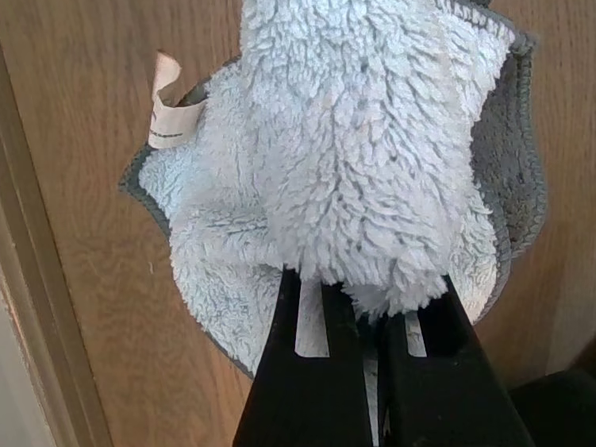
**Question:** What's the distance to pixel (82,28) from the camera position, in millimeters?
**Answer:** Close to 408 mm.

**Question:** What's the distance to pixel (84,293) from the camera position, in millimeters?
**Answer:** Close to 502 mm.

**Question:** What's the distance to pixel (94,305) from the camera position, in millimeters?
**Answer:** Close to 506 mm.

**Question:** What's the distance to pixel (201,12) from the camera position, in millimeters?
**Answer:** Close to 401 mm.

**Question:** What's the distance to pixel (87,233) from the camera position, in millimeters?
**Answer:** Close to 477 mm.

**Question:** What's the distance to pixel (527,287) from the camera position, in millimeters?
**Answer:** Close to 479 mm.

